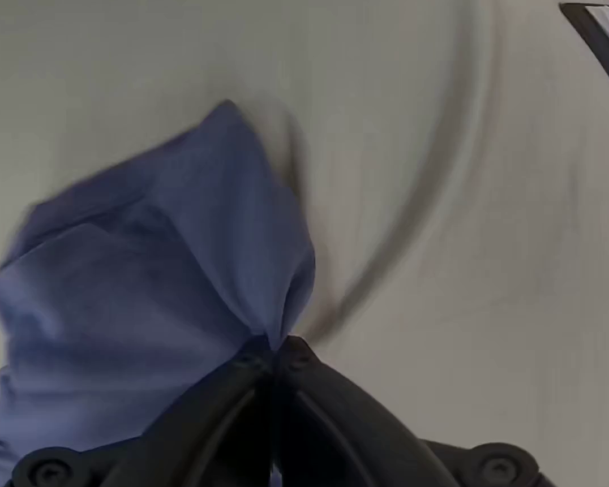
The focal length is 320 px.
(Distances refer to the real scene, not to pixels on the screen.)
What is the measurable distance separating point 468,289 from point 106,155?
0.164 meters

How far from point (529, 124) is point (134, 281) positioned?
19.7 cm

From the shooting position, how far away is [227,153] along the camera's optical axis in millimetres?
124

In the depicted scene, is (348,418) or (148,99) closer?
(348,418)

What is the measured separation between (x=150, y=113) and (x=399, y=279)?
127mm

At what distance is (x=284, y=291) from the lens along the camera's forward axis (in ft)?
0.378

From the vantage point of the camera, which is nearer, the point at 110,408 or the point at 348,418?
the point at 348,418

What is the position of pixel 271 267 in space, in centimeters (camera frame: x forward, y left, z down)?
(11.7, 1.2, 0.9)

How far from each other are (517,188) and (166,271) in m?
0.156

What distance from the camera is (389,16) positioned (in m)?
0.132

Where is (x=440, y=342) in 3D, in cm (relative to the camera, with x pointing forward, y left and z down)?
(11.6, -5.3, 3.9)

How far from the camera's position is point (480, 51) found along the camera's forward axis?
130 mm

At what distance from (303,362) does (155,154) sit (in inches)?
4.02

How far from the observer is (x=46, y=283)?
11.8cm

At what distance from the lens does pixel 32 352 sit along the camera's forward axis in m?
0.119

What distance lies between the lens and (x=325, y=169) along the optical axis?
0.402 feet

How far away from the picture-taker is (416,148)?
0.124 metres

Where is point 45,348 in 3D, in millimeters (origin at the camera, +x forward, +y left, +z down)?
(120, 125, 57)

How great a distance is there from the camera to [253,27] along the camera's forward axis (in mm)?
130

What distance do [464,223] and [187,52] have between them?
0.482ft
